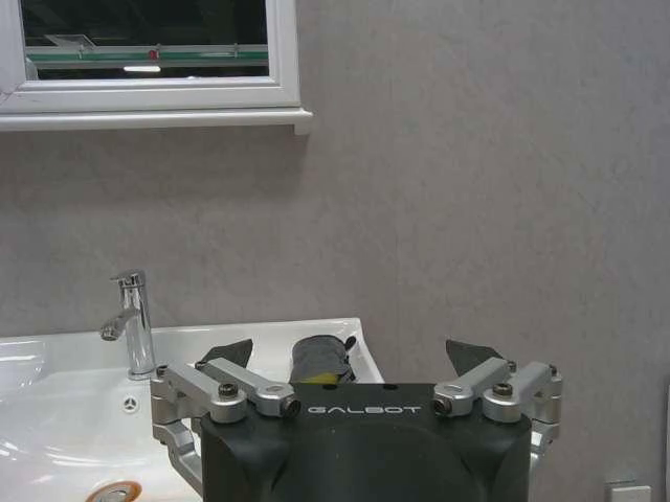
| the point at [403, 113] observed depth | 80.4 cm |
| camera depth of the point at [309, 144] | 79.2 cm |
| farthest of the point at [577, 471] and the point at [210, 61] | the point at [577, 471] |
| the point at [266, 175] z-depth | 79.0 cm |
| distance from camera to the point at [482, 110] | 81.7 cm |
